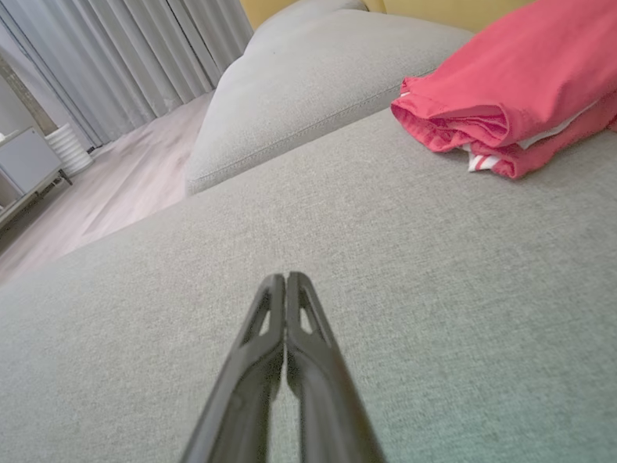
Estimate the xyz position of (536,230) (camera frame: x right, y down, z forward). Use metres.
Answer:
(0.109, 0.000, 0.191)

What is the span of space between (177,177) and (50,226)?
0.92 meters

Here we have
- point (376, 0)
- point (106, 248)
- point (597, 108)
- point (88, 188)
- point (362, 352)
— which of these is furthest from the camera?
point (88, 188)

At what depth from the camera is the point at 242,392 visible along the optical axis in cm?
6.7

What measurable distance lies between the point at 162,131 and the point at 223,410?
322.6cm

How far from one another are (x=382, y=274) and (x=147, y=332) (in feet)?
0.51

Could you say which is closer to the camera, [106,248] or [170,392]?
[170,392]

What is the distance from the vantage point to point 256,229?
0.29 m

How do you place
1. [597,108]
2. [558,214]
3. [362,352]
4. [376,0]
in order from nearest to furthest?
[362,352]
[558,214]
[597,108]
[376,0]

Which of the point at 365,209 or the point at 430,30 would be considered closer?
the point at 365,209

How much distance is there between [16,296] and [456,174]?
466 mm

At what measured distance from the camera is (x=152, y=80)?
348.9 centimetres

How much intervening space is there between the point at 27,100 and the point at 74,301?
340.2 centimetres

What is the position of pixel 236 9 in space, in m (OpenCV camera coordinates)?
(-0.601, -1.838, 3.251)

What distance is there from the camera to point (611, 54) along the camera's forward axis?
0.22 m

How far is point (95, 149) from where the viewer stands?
3739 millimetres

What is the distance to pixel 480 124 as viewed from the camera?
23.7 cm

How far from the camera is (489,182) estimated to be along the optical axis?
0.759 ft

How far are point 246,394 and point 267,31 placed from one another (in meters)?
2.13

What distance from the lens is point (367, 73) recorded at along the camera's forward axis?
24.33 inches

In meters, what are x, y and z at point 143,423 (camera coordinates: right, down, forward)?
(-0.085, 0.099, 0.187)

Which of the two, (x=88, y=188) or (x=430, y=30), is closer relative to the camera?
(x=430, y=30)

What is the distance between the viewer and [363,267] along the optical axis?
21.3cm
